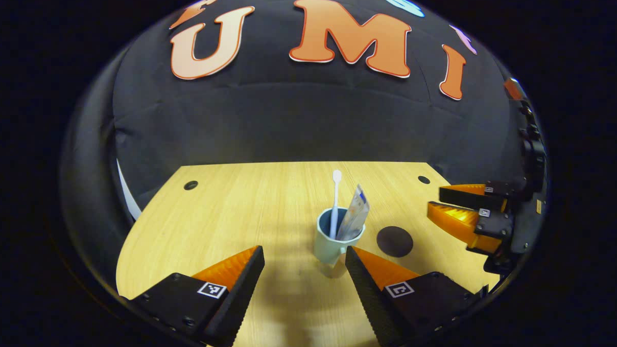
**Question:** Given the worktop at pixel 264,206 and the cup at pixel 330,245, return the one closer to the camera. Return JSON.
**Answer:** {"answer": "cup"}

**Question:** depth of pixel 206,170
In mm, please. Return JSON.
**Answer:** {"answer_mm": 545}

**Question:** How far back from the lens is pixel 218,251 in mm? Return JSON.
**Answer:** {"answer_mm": 278}

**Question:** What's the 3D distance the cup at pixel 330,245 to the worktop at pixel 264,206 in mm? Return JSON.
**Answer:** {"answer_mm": 244}

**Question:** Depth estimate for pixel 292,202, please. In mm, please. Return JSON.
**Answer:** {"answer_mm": 435}

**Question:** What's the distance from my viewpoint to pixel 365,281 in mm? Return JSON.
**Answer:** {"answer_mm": 82}

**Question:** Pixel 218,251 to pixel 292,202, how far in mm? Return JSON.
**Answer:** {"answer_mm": 241}

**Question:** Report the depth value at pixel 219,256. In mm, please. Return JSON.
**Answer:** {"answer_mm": 266}

